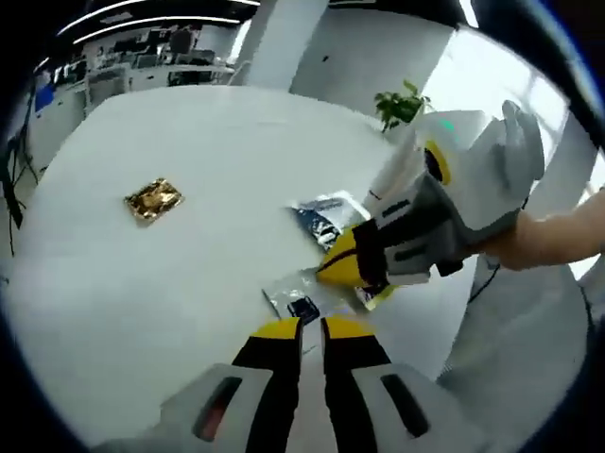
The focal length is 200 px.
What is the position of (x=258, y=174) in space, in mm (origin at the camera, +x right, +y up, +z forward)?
(-70, 75, 276)

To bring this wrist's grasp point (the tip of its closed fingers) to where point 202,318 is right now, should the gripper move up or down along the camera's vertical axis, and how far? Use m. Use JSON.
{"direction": "down", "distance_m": 0.019}

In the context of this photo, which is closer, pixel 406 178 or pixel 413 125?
pixel 413 125

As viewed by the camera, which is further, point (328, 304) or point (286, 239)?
point (286, 239)

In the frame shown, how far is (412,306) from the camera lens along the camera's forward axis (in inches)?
7.71

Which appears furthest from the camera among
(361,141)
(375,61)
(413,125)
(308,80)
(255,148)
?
(308,80)

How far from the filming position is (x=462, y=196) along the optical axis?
0.279 feet

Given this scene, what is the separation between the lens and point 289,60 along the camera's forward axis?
6.960 ft

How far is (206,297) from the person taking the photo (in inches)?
5.40

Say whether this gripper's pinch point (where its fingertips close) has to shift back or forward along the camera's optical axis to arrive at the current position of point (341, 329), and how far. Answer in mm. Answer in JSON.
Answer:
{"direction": "back", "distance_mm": 29}

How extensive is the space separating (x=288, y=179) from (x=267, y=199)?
64 millimetres

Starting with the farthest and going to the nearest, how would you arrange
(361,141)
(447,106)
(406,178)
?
(447,106)
(361,141)
(406,178)

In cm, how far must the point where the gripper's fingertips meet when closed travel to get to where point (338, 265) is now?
5.3

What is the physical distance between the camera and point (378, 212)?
168mm

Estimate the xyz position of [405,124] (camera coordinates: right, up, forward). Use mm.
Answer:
(489, 510, 816)

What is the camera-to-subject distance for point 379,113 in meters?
0.954

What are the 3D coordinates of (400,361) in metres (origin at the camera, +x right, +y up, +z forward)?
(0.089, -0.129, 0.142)

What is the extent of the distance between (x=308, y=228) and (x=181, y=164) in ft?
0.667

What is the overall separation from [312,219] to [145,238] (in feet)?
0.619

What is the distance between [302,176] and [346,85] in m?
3.026

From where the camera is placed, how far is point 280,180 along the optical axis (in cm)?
28.2

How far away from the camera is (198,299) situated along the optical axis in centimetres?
13.3

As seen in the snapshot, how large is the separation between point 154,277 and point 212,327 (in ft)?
0.218

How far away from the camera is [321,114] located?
29.72 inches

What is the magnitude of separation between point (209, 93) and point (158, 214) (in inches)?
26.25

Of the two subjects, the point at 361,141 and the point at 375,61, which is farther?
the point at 375,61

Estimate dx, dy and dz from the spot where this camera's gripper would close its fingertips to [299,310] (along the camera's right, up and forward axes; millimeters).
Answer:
(-4, -20, 33)
